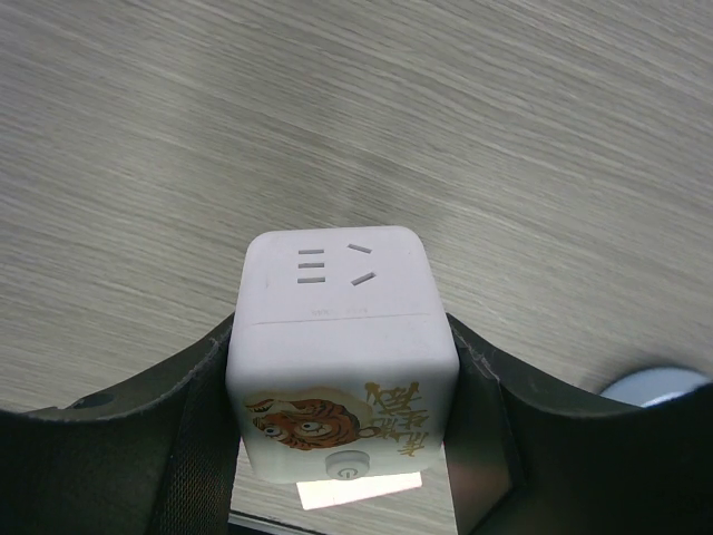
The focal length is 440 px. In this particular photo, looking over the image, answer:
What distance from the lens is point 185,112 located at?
0.22 metres

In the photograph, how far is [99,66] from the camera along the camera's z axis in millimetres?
210

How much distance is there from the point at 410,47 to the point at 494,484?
7.95 inches

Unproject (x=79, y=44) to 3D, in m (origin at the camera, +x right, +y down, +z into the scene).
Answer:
(-0.133, -0.108, 0.207)

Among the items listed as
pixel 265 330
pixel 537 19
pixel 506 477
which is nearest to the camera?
pixel 506 477

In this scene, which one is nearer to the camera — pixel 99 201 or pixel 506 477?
pixel 506 477

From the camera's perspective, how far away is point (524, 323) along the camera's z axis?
0.26m

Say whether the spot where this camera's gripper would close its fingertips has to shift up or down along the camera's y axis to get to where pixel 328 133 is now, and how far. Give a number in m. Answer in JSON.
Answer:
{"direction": "up", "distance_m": 0.088}

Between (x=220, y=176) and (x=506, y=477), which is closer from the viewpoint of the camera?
(x=506, y=477)

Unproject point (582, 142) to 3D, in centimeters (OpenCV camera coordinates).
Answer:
(12.1, -6.9, 23.4)

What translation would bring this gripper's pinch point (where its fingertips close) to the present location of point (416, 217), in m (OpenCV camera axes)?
(0.035, -0.046, 0.088)

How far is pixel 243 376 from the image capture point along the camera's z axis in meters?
0.10

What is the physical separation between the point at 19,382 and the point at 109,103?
16.3 cm

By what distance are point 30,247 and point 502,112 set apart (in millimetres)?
257

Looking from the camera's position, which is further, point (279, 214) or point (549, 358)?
point (549, 358)

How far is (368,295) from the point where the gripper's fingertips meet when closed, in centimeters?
3.8

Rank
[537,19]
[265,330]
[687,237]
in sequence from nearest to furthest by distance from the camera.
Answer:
[265,330]
[537,19]
[687,237]

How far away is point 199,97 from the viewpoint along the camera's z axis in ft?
0.71

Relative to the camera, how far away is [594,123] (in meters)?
0.23

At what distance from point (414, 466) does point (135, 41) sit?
22.4cm

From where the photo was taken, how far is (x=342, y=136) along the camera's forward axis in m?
0.23

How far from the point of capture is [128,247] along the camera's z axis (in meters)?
0.23

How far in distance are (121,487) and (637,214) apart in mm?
273

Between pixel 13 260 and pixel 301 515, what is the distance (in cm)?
22.1

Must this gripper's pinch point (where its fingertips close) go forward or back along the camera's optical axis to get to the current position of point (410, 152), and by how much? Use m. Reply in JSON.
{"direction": "forward", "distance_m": 0.080}

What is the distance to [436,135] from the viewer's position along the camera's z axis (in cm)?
22.8

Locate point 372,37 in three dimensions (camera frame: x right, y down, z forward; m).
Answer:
(0.007, -0.115, 0.216)
